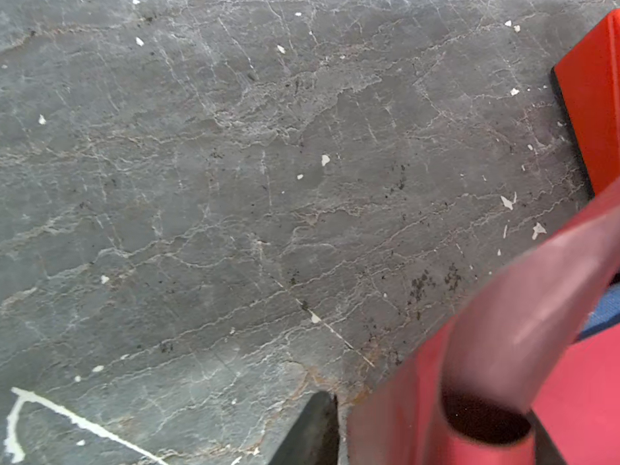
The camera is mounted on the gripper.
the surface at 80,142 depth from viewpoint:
0.240 m
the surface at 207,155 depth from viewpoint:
0.242 m
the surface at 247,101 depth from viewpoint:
0.251 m
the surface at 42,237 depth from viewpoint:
0.229 m
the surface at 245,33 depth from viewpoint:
0.260 m
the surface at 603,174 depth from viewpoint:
0.237 m
